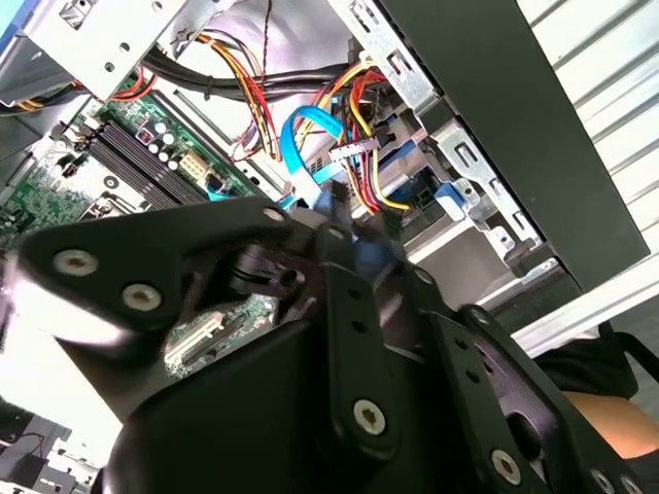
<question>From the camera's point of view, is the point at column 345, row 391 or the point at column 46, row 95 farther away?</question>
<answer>the point at column 46, row 95</answer>
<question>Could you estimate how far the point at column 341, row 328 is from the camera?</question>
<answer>8.0 centimeters</answer>
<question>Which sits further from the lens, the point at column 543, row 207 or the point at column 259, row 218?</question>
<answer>the point at column 543, row 207</answer>
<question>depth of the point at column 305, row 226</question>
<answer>11.6 centimeters</answer>
